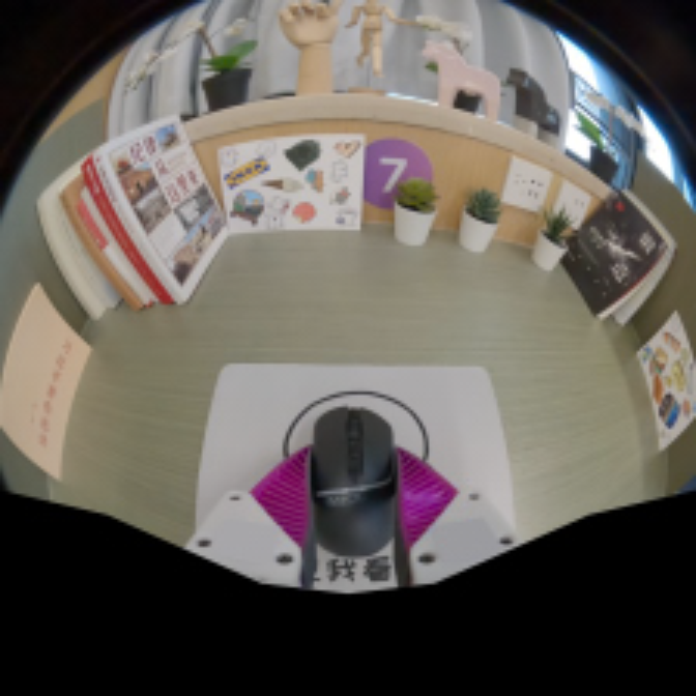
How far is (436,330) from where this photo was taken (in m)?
0.27

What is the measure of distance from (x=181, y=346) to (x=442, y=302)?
0.29 metres

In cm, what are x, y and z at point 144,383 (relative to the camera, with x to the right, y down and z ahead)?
(-21.4, 3.8, 22.3)

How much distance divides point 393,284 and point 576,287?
1.160 feet

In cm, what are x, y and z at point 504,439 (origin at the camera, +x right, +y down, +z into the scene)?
(13.7, 8.1, 20.0)

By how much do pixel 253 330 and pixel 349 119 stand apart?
0.29 meters

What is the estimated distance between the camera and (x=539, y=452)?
19.0cm

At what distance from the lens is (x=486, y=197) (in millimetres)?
301

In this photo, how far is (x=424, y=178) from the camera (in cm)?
32.2

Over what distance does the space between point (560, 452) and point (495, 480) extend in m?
0.09

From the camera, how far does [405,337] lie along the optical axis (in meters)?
0.26

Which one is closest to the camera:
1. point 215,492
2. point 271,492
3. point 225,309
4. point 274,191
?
point 271,492

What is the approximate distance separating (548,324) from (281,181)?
0.41 m

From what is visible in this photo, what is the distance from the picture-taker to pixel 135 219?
0.623 feet

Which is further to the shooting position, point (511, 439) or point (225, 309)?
point (225, 309)

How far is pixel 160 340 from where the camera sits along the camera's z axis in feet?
0.84

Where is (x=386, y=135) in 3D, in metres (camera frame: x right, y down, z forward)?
(0.050, -0.279, 0.274)

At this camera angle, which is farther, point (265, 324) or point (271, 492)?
point (265, 324)

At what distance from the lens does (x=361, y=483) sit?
0.12 m

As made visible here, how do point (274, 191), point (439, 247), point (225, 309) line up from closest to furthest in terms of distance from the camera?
1. point (225, 309)
2. point (274, 191)
3. point (439, 247)

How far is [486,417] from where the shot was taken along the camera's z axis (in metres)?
0.21

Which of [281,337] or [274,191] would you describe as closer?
[281,337]

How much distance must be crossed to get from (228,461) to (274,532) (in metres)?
0.13
